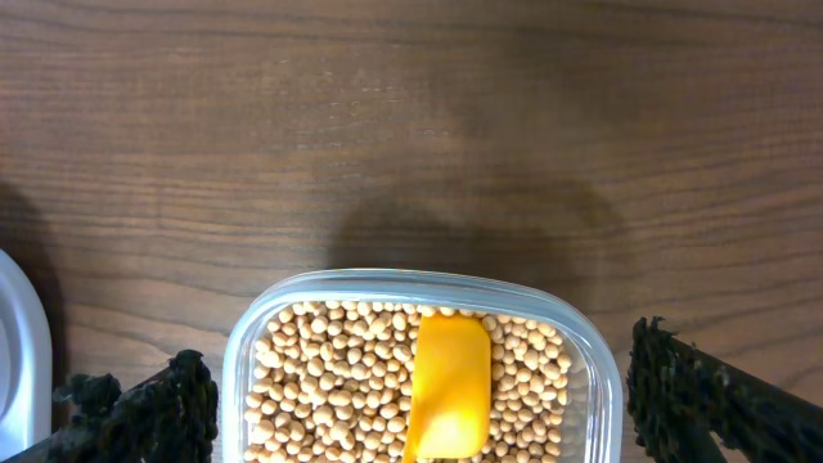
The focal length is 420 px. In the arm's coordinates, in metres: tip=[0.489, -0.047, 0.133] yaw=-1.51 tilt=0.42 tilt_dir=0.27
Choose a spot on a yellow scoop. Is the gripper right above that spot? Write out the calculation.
Yellow scoop: at (446, 435)
Going straight down, the gripper lands at: (426, 309)
Gap right in the picture ≈ 0.009 m
Gap up in the picture ≈ -0.046 m
Picture right, in the arm's axes = (cos(yaw), sin(yaw)) = (cos(-1.51), sin(-1.51)) = (0.061, -0.998)
Picture up, in the arm's axes = (-sin(yaw), cos(yaw)) = (0.998, 0.061)
Move = gap right · picture right + gap up · picture up = 0.009 · (0.061, -0.998) + (-0.046) · (0.998, 0.061) = (-0.045, -0.012) m
New position = tip + move = (0.489, -0.047) + (-0.045, -0.012) = (0.444, -0.059) m
Length of the move = √((-0.045)² + (-0.012)²) = 0.047 m
Lined up (within 0.02 m)? 0.047 ≥ 0.02, so no
